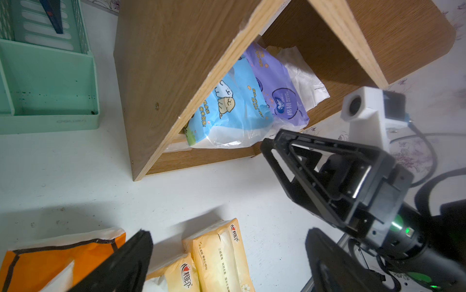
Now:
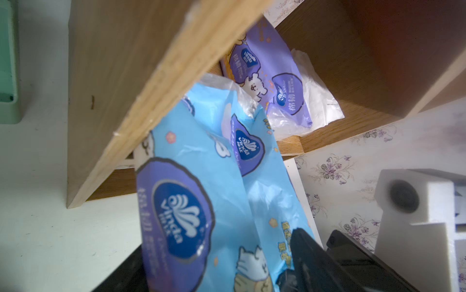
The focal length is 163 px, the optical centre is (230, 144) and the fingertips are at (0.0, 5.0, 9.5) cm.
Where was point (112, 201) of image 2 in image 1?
[160, 176]
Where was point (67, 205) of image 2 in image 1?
[133, 179]
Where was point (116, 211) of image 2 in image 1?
[164, 183]
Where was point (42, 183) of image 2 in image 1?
[117, 165]
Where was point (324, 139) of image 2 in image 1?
[319, 115]
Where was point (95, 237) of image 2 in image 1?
[152, 200]
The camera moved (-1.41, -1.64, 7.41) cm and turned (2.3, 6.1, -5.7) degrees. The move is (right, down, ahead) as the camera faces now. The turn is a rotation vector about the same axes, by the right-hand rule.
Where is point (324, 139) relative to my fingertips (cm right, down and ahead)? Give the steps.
Same point in image 1: (319, 115)
Lens distortion: small
Without the rotation = (319, 115) rotated by (-2.3, -6.1, 5.7) degrees = (299, 131)
Parallax in x = 299 - 324 = -25 px
Pixels from centre = 299 - 230 = 69 px
Depth = (focal length × move right - pixels from centre × move ahead) / parallax = (163 × (-1.41) - 69 × 7.41) / (-25) = (-229.83 - 511.29) / (-25) = -741.12 / (-25) = 29.6 cm
Right of the camera = (x - centre x) × depth / focal length = (324 - 230) × 29.6 / 163 = 17.1 cm
Down from the camera = (y - centre y) × depth / focal length = (139 - 144) × 29.6 / 163 = -0.9 cm
Offset = (right, down, depth) - fingertips = (17.1, -0.9, 29.6) - (0.0, 5.0, 9.5) = (17.1, -5.9, 20.1) cm
Between the fingers? no
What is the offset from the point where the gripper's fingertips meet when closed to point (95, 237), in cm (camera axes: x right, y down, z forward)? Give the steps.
Same point in image 1: (152, 200)
Lens distortion: small
Without the rotation = (152, 200) rotated by (-2.3, -6.1, 5.7) degrees = (122, 202)
Parallax in y = 202 - 237 = -35 px
Pixels from centre = 202 - 144 = 58 px
Depth = (focal length × move down - pixels from centre × move ahead) / parallax = (163 × (-1.64) - 58 × 7.41) / (-35) = (-267.32 - 429.78) / (-35) = -697.1 / (-35) = 19.9 cm
Right of the camera ≈ -16.5 cm
Down from the camera ≈ 10.7 cm
Offset = (right, down, depth) - fingertips = (-16.5, 10.7, 19.9) - (0.0, 5.0, 9.5) = (-16.5, 5.7, 10.4) cm
Between the fingers? no
